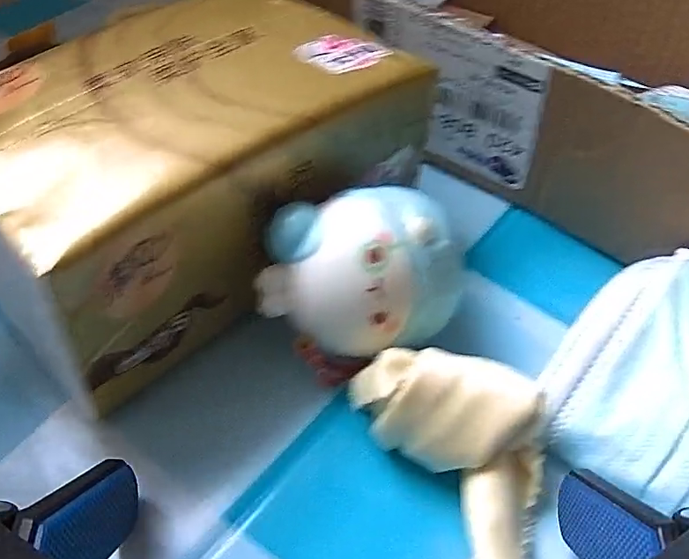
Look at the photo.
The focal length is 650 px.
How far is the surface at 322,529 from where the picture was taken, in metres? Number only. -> 0.152
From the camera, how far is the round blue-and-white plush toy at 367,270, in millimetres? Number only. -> 158
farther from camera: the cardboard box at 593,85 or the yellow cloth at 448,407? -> cardboard box
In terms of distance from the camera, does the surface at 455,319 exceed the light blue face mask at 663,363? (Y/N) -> Y
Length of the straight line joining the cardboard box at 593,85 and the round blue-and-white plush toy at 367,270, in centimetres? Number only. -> 9.7
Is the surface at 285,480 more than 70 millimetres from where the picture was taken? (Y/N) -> Y
